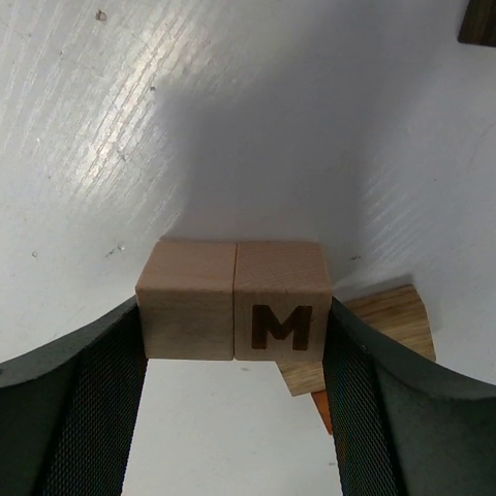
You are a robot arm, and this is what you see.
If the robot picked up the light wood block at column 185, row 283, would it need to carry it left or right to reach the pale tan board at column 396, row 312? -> Right
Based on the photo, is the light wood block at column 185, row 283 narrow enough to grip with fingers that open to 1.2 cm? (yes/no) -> No
